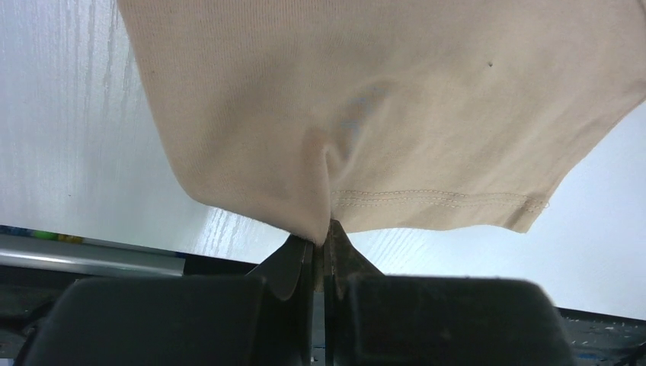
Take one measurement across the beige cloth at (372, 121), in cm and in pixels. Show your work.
Real size ≈ 19.6 cm
Edges: (155, 121), (618, 121)
Size in the image = 618 − 155 = 463 px
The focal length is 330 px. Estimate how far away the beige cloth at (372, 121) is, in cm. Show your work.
Distance from the camera = focal length × real size / size in the image = 330 × 19.6 / 463 = 14.0 cm
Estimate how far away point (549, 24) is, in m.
0.117
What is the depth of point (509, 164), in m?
0.155
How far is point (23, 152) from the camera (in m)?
0.117
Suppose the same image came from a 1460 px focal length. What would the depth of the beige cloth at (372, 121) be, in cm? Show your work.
Distance from the camera = focal length × real size / size in the image = 1460 × 19.6 / 463 = 61.8 cm
